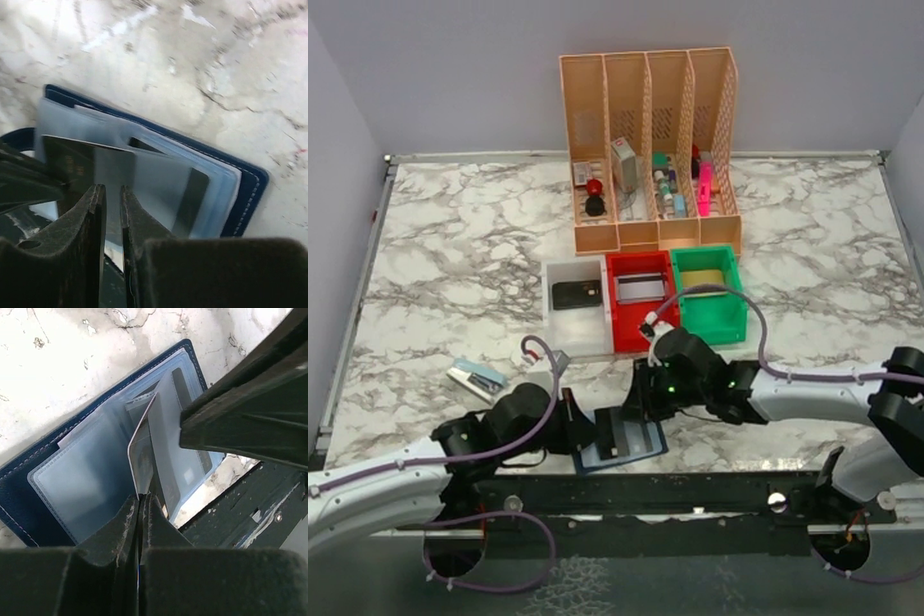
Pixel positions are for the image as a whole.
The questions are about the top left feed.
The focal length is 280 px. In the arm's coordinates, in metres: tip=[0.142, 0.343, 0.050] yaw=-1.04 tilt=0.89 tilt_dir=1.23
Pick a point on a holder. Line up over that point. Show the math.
Holder: at (246, 186)
Where the gripper would land: (148, 174)
Offset right in the image ≈ 0.059 m
Offset up in the image ≈ 0.006 m (measured in the arm's xy plane; from this camera angle, the point appears below the landing spot)
Image right, in the arm's axes = (cos(yaw), sin(yaw)) = (cos(-1.04), sin(-1.04)) = (0.506, -0.862)
Image up, in the arm's axes = (-sin(yaw), cos(yaw)) = (0.862, 0.506)
Move = offset right × image right + offset up × image up = 0.059 × (0.506, -0.862) + 0.006 × (0.862, 0.506) = (0.035, -0.048) m
Goal = tip + move = (0.142, 0.343) + (0.035, -0.048) = (0.177, 0.295) m
Length of the move = √(0.035² + (-0.048)²) = 0.059 m
Lined up before moving (within 0.02 m)? 0.059 ≥ 0.02, so no
